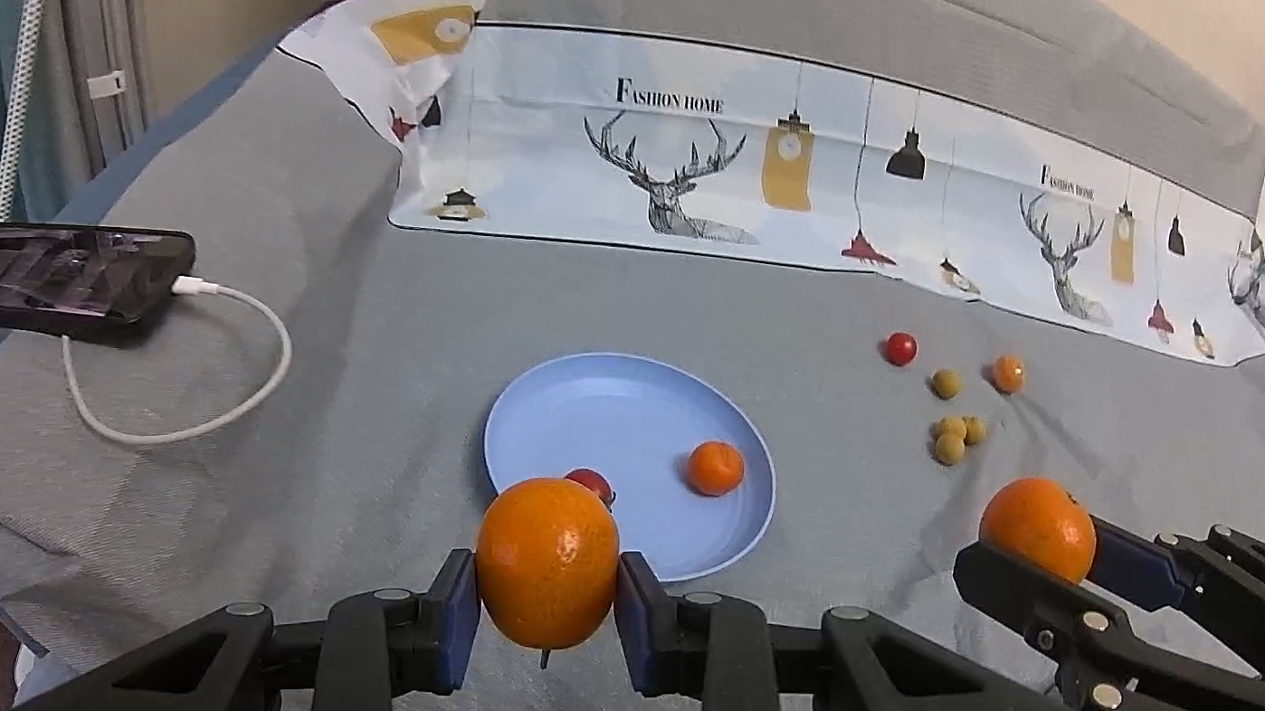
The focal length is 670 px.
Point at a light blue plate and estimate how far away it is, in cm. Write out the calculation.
Position in the image: (627, 417)
Endpoints: (507, 387), (766, 526)
Span in the image = sqrt((766 - 507)**2 + (526 - 387)**2) = 294 px
Actual span ~ 19.7 cm
Depth = focal length * actual span / span in the image = 670 * 19.7 / 294 = 44.9 cm
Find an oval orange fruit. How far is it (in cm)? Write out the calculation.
Position in the image: (547, 552)
Endpoints: (547, 478), (547, 649)
Span in the image = 649 - 478 = 171 px
Actual span ~ 3.7 cm
Depth = focal length * actual span / span in the image = 670 * 3.7 / 171 = 14.5 cm
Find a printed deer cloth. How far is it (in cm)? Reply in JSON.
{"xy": [547, 131], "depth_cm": 72.2}
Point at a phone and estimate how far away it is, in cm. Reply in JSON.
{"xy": [50, 279], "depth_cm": 25.9}
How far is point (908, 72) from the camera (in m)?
0.667
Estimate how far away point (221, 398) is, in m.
0.290
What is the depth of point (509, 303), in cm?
57.0
